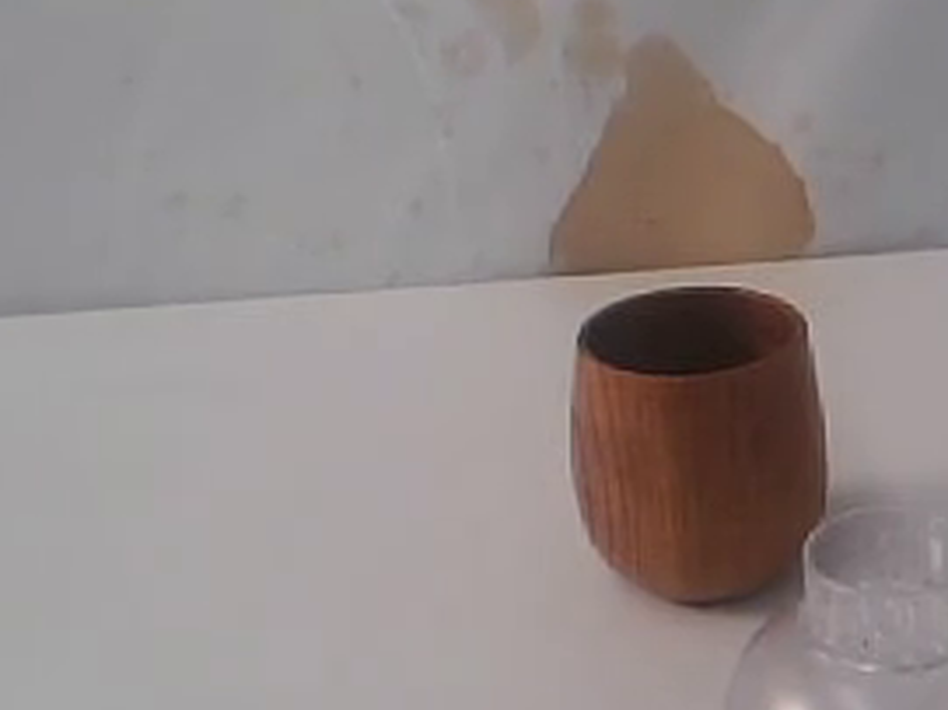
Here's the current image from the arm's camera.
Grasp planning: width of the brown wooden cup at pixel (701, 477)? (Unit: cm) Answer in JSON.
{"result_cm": 7.2}
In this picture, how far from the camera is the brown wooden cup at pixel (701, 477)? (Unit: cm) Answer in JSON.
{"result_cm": 47.4}
